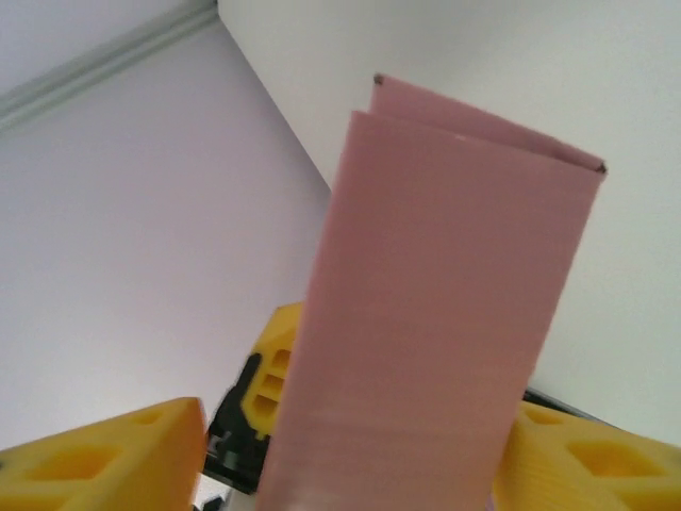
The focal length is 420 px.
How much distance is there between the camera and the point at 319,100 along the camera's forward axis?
0.569 meters

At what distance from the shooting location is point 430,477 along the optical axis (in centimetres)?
7.4

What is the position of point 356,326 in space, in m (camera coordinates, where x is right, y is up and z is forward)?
(0.002, -0.011, 0.067)

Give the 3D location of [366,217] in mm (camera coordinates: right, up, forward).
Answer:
(4, 6, 63)

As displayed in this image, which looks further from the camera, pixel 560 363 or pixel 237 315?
pixel 237 315

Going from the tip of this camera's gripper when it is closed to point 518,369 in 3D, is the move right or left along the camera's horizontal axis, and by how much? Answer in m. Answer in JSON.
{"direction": "right", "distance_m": 0.029}

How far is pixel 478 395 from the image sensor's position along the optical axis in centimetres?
7.1

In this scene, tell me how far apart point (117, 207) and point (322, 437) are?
2.501ft

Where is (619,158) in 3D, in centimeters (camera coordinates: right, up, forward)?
(16.0, 5.6, 23.8)

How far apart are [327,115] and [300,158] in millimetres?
224

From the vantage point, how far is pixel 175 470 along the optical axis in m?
0.079

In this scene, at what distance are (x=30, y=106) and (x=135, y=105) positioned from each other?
0.500ft

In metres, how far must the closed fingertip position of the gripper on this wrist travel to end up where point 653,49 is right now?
0.220

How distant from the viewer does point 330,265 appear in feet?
0.213

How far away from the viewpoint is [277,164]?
78.4cm

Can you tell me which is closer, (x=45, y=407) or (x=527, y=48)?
(x=527, y=48)

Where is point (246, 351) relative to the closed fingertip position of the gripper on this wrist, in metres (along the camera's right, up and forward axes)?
(-0.183, -0.147, 0.691)

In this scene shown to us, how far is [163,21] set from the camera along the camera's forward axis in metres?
0.685

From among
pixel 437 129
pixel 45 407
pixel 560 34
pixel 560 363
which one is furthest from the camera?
pixel 45 407

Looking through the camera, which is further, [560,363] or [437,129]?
[560,363]

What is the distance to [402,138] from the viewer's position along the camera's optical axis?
6.1 cm

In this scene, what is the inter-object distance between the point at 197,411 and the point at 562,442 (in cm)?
7.2

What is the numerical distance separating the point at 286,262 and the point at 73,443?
2.397ft

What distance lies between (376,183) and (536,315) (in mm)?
35

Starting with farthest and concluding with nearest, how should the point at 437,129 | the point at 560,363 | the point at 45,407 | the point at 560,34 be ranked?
the point at 45,407 > the point at 560,363 > the point at 560,34 > the point at 437,129

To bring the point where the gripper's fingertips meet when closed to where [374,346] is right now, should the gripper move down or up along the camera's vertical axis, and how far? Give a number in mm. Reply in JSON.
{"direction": "up", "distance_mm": 21}

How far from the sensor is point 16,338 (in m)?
0.683
